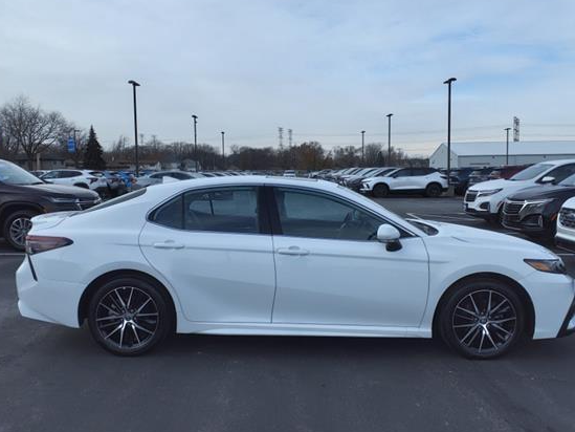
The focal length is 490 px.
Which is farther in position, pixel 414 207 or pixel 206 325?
pixel 414 207

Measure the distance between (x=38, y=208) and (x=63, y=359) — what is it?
5.68 meters

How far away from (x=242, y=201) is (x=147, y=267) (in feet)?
3.15

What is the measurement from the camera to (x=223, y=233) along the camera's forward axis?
4.16 m

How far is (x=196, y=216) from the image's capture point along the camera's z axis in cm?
426

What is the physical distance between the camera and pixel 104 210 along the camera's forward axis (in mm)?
4384

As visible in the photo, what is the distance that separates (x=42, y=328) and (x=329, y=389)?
10.2 feet

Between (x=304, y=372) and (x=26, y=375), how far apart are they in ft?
7.19

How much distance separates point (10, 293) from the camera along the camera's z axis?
6395mm

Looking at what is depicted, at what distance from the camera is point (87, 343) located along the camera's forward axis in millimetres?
4589

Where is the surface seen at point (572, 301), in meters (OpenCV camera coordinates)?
(2.36, 0.71, 4.08)

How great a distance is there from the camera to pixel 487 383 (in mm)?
3734

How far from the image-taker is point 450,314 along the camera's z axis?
4.05 m

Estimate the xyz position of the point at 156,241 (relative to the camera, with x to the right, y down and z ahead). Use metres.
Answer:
(-1.09, 0.21, 4.13)

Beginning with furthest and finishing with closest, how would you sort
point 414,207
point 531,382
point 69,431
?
point 414,207 > point 531,382 > point 69,431

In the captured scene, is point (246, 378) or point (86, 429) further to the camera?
point (246, 378)

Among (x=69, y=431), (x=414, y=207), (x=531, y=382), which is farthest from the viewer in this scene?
(x=414, y=207)

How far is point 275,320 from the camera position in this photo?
4.10 m

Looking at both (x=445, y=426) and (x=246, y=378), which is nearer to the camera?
(x=445, y=426)

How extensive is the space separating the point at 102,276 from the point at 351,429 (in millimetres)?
2376

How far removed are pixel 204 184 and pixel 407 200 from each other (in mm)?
20853

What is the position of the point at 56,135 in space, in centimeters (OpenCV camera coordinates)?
(-3406, -1180, 7241)

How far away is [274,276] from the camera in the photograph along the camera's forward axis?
4.02m
